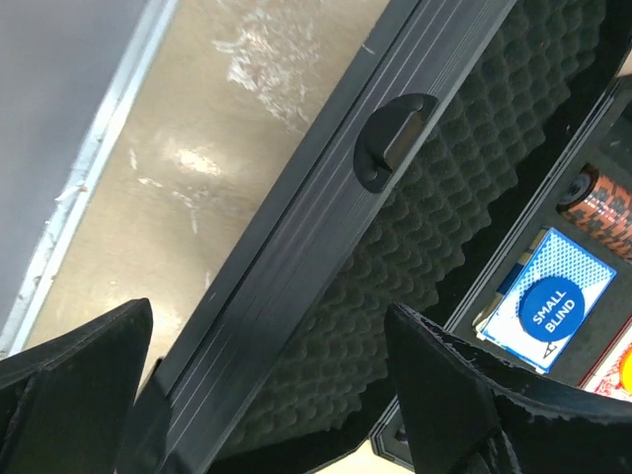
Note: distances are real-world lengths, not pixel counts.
How far off is the point at <439, 167> from the point at <324, 426>? Roughly is fine. Answer: I'd say 185 mm.
Give the 3D distance separating the point at <123, 149> and the point at <71, 55>. Roughly is fine. Answer: The distance is about 72 mm.
I'd like the distance from the camera to the point at <324, 426>. Roughly is fine. Answer: That's 287 mm.
From the camera's point of view, which is nearer: the point at <93, 169> or the point at <388, 72>? Answer: That's the point at <388, 72>.
If I'm looking through this camera, how far away is the point at <123, 149>? Roughly is fine. Answer: The camera is 307 mm from the point at <123, 149>.
Determine whether the point at <172, 374> is positioned farther from the camera than the point at <439, 167>. True or false? Answer: false
